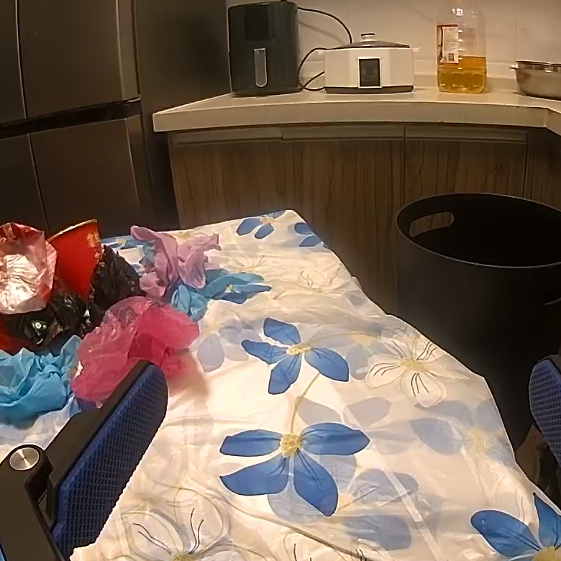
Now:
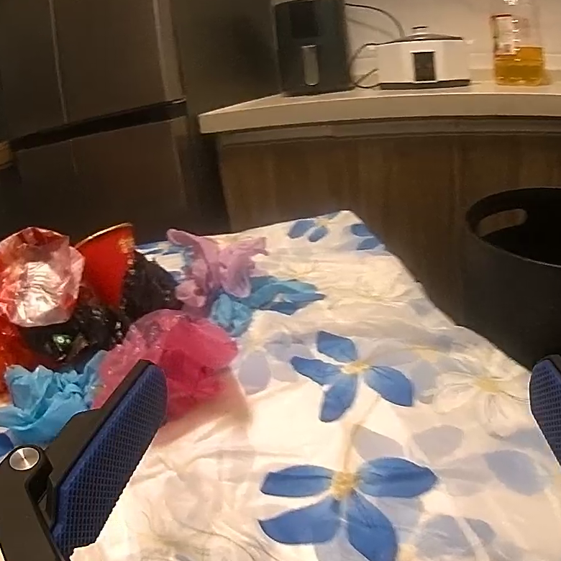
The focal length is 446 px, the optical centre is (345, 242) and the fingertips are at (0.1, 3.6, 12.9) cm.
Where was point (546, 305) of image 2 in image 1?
[468, 298]
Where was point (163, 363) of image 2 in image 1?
[135, 344]
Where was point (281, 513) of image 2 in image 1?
[238, 470]
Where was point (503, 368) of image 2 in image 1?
[427, 351]
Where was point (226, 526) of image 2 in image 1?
[193, 481]
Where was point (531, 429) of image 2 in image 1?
[452, 402]
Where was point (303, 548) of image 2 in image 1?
[258, 498]
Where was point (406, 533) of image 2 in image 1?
[344, 484]
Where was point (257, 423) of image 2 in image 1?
[215, 395]
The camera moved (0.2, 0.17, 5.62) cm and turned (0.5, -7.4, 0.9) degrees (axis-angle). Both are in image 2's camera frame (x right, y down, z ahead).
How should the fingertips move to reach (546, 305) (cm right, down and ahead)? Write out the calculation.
Same point in image 1: (468, 298)
Lens distortion: too large to triangulate
Depth by eye ≈ 33.4 cm
Right of the camera ≈ 16.3 cm
Down from the camera ≈ 5.1 cm
From the fingertips = (right, down, depth) − fingertips = (16.3, 5.1, 33.4) − (0.1, 3.6, 12.9) = (16.2, 1.5, 20.5) cm
If I closed now, would that point be between the fingertips? no
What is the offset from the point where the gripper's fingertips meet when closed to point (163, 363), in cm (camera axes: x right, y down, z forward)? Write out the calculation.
Same point in image 1: (135, 344)
Lens distortion: too large to triangulate
Depth by eye ≈ 26.7 cm
Right of the camera ≈ -11.9 cm
Down from the camera ≈ 7.9 cm
From the fingertips = (right, down, depth) − fingertips = (-11.9, 7.9, 26.7) − (0.1, 3.6, 12.9) = (-12.0, 4.3, 13.8) cm
If I closed now, would that point be between the fingertips? no
